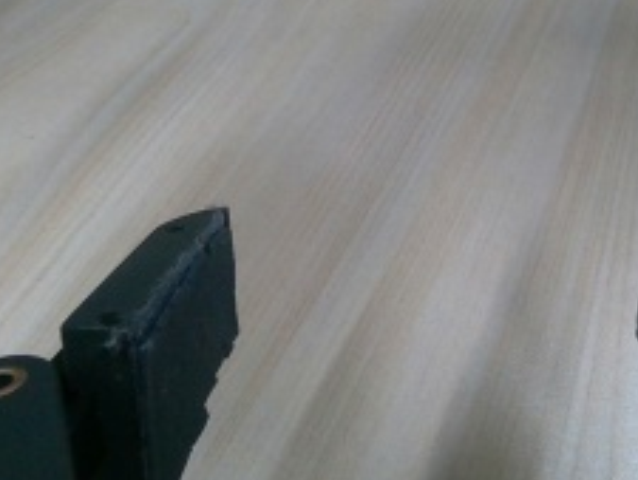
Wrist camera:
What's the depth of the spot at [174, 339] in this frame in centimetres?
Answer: 7.6
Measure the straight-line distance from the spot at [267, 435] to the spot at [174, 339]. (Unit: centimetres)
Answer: 6.2
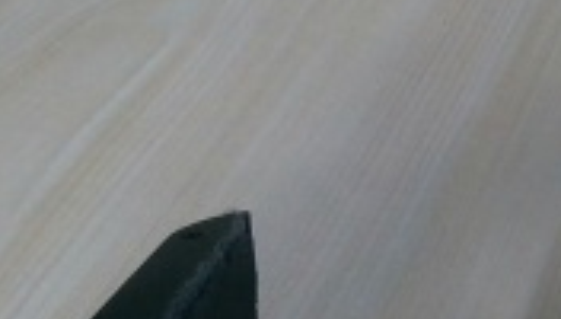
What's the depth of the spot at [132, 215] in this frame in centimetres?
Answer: 17.5
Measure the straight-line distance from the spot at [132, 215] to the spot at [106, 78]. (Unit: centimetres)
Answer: 5.0
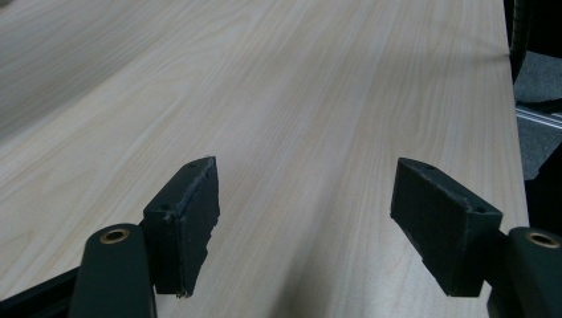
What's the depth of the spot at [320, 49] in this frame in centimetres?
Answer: 24.7
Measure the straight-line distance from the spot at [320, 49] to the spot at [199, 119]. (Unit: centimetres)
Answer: 12.4
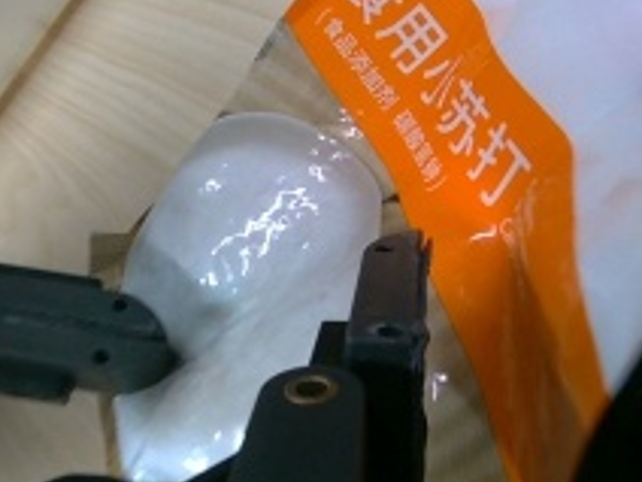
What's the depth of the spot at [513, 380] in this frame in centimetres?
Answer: 8.2
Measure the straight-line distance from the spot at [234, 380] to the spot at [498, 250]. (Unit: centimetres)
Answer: 5.8
